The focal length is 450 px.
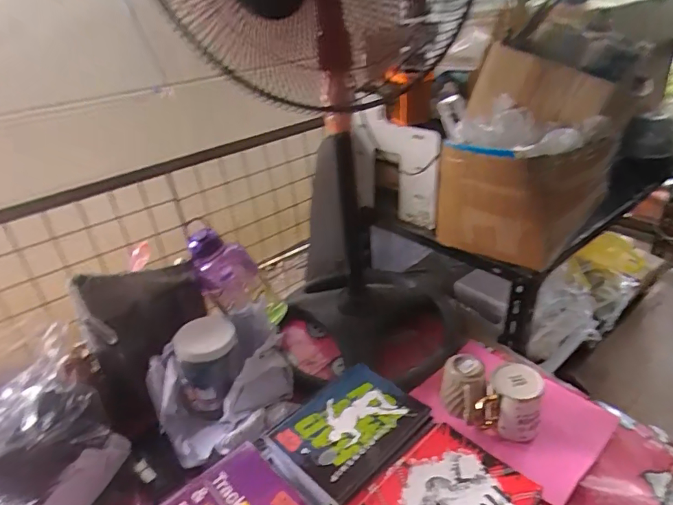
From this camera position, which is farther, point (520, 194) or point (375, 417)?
point (520, 194)

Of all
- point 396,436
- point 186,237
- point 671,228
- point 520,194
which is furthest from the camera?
point 671,228

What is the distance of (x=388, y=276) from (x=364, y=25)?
0.704m

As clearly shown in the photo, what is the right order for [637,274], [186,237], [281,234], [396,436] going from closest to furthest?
[396,436] < [186,237] < [281,234] < [637,274]

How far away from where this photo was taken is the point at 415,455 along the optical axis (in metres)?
0.600

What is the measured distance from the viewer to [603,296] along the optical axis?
1.128 meters

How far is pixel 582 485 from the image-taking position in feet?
2.098

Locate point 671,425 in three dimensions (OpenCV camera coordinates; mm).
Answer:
(801, 412, 1082)

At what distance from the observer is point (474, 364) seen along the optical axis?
2.477ft

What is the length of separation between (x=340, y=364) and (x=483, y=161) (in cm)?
46.2

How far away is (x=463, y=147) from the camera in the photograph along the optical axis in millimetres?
818

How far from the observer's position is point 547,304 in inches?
39.64

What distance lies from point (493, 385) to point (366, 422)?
216 millimetres

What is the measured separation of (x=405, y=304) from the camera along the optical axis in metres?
0.942

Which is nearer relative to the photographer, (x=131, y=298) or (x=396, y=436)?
(x=396, y=436)

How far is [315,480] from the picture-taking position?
0.585 m

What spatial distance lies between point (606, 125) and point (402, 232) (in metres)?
0.439

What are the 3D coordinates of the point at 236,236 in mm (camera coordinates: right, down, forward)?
(-216, -35, 981)

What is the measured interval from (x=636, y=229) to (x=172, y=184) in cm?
145.2

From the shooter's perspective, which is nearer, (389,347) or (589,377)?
(389,347)

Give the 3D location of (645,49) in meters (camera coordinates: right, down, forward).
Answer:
(0.616, -0.405, 0.904)

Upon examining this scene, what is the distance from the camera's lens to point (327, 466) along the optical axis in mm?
601

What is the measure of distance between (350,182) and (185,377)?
0.583 meters
